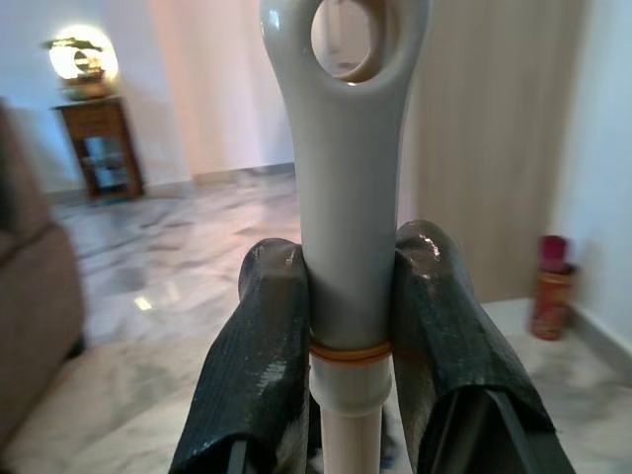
Point [352, 294] and point [601, 326]: how much farther off is the second one?
Answer:
Point [601, 326] is farther by 986 mm.
what is distance of point [319, 250] to the camera
Answer:
81 mm from the camera.
Q: distance between point [601, 326] and point [331, 370]?
Answer:
My estimate is 1252 mm.
what's the real distance point [319, 250] to point [352, 294]
Answer:
Estimated: 12 mm.
I want to know how far point [376, 336] is from the camera.
Answer:
Close to 89 mm.
